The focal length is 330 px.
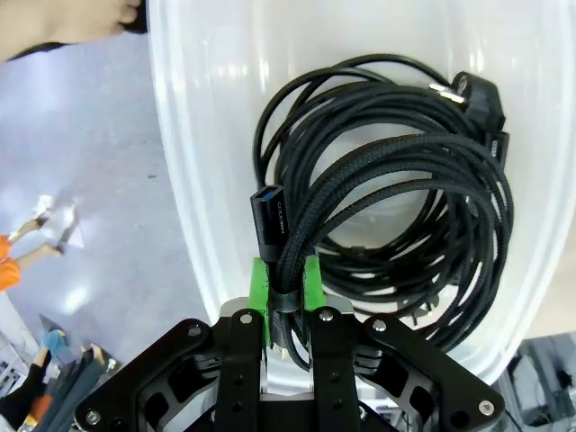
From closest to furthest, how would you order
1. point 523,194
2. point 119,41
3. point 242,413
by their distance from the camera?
point 242,413 → point 523,194 → point 119,41

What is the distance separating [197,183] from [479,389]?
15.9cm

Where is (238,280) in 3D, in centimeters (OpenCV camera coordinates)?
(-3.4, 4.2, 22.6)

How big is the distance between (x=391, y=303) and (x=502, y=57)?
0.224 meters

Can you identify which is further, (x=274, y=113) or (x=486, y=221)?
(x=274, y=113)

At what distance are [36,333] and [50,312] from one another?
66.6 centimetres

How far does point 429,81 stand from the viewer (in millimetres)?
203

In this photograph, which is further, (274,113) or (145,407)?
(274,113)

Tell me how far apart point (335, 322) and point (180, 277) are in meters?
1.632

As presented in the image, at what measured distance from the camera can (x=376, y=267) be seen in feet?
0.835

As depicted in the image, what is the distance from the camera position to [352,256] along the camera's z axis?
262 millimetres

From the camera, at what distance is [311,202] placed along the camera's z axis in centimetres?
13.7

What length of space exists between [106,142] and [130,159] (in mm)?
147

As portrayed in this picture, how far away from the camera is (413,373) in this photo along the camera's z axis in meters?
0.088

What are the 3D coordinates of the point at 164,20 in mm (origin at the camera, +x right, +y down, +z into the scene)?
(-58, -96, 127)

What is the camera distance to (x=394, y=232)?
0.264m

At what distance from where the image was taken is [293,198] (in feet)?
0.702

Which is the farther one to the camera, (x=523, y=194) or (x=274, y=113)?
(x=274, y=113)

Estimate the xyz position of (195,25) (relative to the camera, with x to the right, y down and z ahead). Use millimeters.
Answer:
(-49, -106, 150)

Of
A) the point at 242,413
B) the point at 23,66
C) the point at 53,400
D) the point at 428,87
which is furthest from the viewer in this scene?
the point at 53,400

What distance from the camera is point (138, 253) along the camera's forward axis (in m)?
1.581

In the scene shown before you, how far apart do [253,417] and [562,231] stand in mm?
182

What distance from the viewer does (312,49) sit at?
21.2 centimetres
